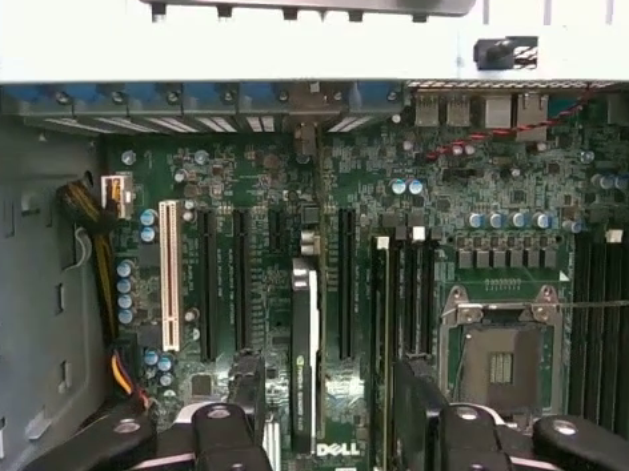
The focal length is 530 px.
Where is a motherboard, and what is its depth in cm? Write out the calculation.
Location: (276, 238)
Endpoints: (120, 334), (576, 283)
Size in the image = √((576 - 120)² + (334 - 283)²) = 459 px
Real size ≈ 27.7 cm
Distance = focal length · real size / size in the image = 530 · 27.7 / 459 = 32.0 cm
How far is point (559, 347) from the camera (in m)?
0.321
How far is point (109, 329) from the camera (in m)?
0.304
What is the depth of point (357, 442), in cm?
32.2
